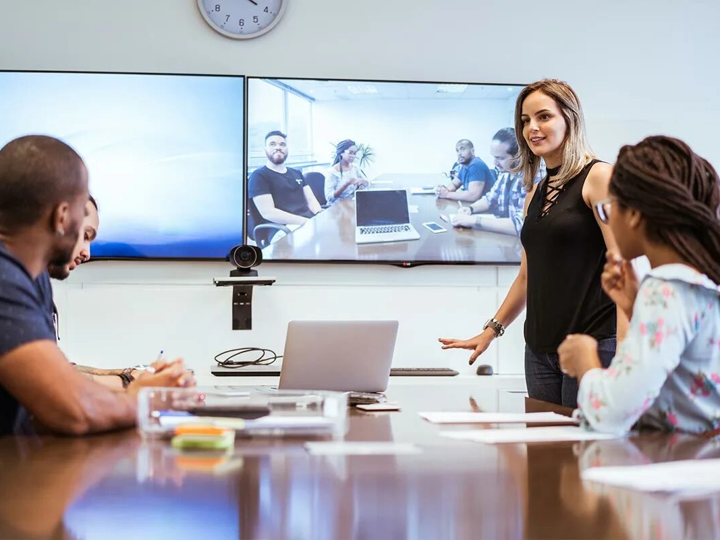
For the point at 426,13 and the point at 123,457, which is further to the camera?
the point at 426,13

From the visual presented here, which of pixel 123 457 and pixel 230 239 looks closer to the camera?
pixel 123 457

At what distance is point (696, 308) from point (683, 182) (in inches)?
10.3

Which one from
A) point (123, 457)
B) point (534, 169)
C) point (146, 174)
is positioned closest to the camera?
point (123, 457)

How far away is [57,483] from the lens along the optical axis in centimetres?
107

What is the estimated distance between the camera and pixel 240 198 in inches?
159

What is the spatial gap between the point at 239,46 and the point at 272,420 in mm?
2935

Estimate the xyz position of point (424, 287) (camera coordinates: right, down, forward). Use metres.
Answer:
(0.31, 0.09, 4.13)

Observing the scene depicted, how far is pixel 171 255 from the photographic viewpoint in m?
4.01

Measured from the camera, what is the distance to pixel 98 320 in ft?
13.2

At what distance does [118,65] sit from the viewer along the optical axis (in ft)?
13.4

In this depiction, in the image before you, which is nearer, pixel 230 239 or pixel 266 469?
pixel 266 469

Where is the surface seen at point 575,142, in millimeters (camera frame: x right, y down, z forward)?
(633, -376, 2526)

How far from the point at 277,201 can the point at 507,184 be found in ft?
3.60

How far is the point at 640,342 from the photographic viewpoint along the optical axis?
1341 mm

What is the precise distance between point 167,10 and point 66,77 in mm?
568

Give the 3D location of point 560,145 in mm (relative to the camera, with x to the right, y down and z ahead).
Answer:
(596, -370, 2554)

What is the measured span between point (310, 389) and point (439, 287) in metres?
1.93

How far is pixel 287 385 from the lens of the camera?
229cm

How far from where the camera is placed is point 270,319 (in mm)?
4059

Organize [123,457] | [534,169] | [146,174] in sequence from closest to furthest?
[123,457]
[534,169]
[146,174]

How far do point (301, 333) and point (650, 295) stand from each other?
1078 millimetres

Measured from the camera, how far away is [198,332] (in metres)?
4.03
